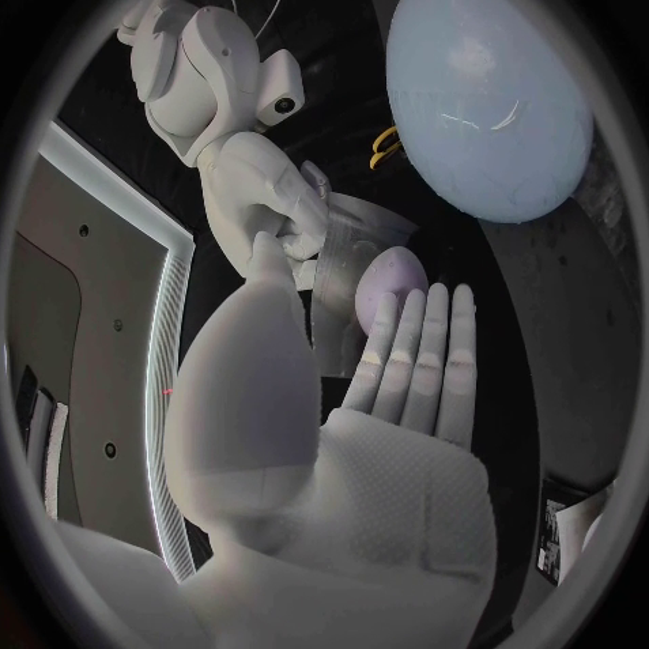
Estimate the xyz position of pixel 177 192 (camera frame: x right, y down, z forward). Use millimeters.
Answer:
(-1168, -837, 1041)

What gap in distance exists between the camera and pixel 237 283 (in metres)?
0.974

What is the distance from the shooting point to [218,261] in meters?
1.143

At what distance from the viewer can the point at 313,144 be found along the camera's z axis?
2.902ft

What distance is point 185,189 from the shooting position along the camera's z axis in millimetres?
1045

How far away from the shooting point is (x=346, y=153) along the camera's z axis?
782 millimetres

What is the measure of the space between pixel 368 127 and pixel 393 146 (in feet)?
2.429

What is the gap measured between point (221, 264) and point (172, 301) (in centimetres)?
56.9

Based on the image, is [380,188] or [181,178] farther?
[181,178]

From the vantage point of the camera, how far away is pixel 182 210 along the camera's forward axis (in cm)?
119.5

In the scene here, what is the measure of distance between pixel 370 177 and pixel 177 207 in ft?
5.104

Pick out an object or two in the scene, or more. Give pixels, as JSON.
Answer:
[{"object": "face mask packet", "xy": [351, 263]}, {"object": "balloon", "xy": [489, 108]}]

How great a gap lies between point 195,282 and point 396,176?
1523 millimetres

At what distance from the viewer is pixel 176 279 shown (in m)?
1.249

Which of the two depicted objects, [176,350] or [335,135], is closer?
[335,135]

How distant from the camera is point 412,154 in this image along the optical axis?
0.108m

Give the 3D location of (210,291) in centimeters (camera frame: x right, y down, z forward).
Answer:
(-78.9, -18.1, 112.3)

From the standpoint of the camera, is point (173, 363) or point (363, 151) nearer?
point (363, 151)
